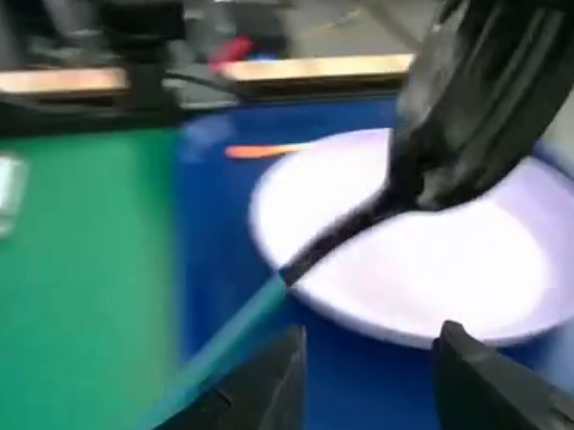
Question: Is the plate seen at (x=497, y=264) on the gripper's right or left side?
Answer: right

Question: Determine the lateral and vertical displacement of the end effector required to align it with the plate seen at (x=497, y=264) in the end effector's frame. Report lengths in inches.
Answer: 4.4in right, 3.0in down

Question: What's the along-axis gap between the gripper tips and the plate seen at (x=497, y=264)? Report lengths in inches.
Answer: about 10.1in

